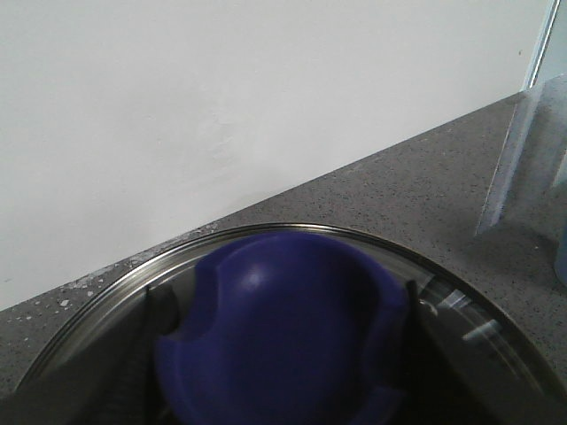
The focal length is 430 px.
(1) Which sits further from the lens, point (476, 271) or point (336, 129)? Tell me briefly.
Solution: Point (336, 129), it's more distant.
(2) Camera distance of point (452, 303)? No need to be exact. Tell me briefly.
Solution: That's 0.16 meters.
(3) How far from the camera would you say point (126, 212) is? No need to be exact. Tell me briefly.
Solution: That's 0.38 meters.
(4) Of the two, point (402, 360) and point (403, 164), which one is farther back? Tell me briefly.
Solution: Point (403, 164) is further.
